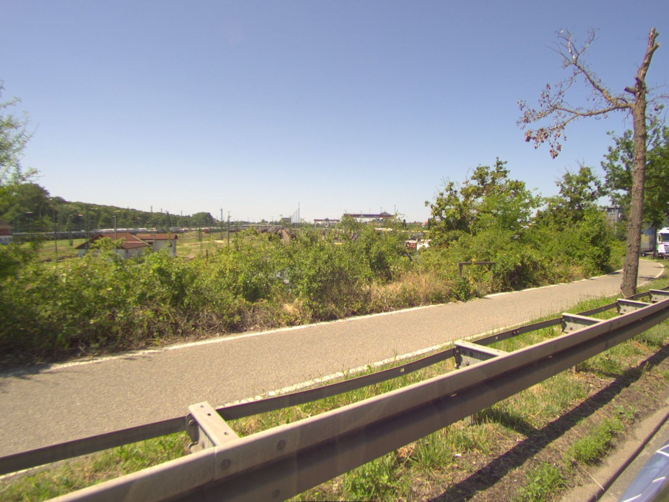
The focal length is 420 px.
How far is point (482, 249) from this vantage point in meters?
12.8

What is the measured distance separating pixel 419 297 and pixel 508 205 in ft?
31.3

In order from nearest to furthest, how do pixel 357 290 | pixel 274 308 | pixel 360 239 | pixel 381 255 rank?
pixel 274 308
pixel 357 290
pixel 360 239
pixel 381 255

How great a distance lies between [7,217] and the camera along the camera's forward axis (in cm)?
407

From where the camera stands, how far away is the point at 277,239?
7.16 meters

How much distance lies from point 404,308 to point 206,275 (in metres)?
3.70

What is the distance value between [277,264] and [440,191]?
13.9 metres

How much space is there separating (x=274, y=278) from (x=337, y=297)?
3.80 feet

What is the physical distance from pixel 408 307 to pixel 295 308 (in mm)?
2505

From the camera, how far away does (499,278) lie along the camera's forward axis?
1093cm

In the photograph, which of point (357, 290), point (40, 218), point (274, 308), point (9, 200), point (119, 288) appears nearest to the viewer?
point (9, 200)

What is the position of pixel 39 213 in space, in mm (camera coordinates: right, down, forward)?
(-3229, -392, 4564)

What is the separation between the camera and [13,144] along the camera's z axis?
465 centimetres

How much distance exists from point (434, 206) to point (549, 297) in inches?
352

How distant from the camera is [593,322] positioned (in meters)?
6.66

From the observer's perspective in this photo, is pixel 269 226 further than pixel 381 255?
No

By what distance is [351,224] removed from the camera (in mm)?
9670

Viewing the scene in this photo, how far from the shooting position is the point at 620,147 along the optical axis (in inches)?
616

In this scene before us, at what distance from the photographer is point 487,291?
10.2m

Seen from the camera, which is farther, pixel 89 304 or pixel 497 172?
pixel 497 172

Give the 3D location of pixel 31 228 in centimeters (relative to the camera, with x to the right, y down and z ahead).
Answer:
(-329, -23, 453)

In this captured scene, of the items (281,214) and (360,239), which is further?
(360,239)

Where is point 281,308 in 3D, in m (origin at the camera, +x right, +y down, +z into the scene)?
(-0.81, 0.85, 6.41)
